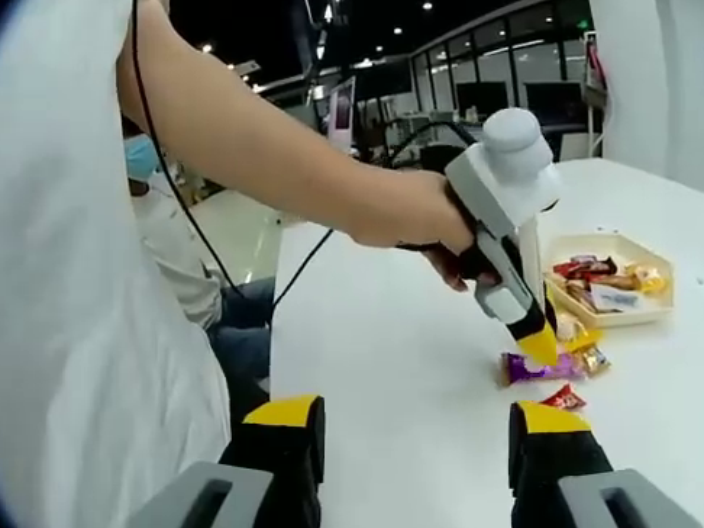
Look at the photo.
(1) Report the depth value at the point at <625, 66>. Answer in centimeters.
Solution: about 122.1 centimeters
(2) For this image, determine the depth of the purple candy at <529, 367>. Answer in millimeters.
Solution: about 234 millimeters
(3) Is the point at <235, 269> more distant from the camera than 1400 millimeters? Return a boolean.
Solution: true
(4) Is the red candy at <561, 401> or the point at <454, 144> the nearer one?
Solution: the red candy at <561, 401>
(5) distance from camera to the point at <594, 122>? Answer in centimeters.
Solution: about 172.8 centimeters
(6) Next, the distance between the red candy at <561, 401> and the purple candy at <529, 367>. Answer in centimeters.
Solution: about 4.6 centimeters
